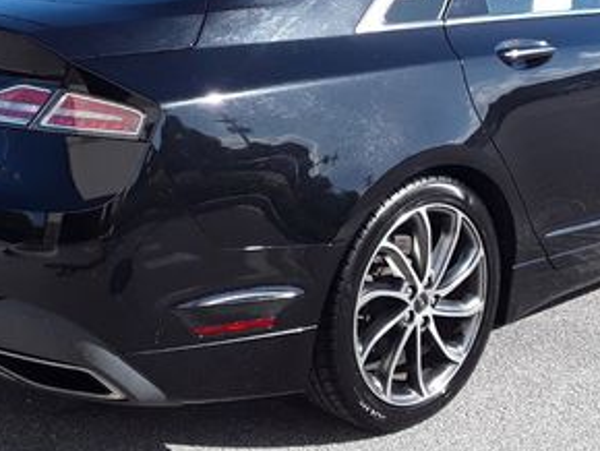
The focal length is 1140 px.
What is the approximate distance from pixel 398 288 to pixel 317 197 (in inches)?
19.3

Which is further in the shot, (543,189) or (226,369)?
(543,189)

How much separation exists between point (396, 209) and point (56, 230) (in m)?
0.95

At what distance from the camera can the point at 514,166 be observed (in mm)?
3503

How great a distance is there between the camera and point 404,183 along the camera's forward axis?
319 cm

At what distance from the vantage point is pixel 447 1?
11.3 ft

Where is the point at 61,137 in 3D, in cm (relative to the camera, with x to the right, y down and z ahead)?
(-57, -21, 275)

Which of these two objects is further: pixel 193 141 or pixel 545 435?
pixel 545 435

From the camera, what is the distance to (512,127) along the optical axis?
11.4 feet

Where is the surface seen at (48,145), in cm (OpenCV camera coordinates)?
(-60, -19, 275)

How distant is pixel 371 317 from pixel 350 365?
175 mm

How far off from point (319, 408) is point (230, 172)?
0.90 m

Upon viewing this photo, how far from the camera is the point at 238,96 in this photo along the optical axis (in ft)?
9.43

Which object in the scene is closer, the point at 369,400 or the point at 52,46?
the point at 52,46

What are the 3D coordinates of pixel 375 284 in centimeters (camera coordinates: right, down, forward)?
(22, 17, 329)

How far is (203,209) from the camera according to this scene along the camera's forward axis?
2827mm

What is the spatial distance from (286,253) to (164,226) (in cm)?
36

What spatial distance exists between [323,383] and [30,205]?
0.98 meters

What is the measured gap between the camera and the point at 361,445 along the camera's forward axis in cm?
336

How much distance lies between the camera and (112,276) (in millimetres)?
2765

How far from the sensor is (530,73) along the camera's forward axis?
3.56 meters
